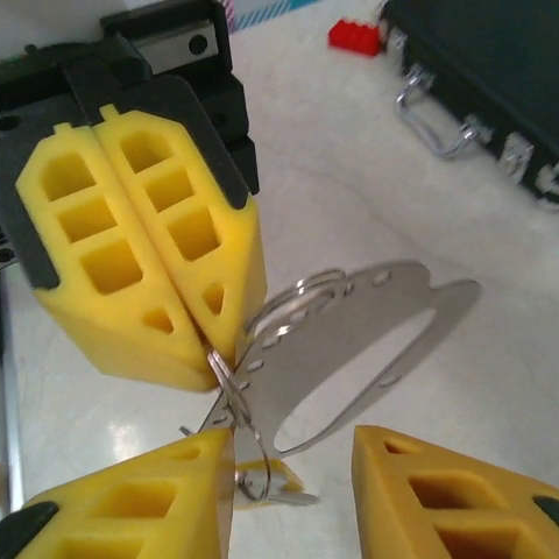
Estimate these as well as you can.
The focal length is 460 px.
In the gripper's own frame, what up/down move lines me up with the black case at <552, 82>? up: 5.4cm
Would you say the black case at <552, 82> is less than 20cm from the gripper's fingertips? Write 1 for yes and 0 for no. 0
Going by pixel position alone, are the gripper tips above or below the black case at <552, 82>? below
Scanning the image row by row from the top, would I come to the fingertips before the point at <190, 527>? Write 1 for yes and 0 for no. 1
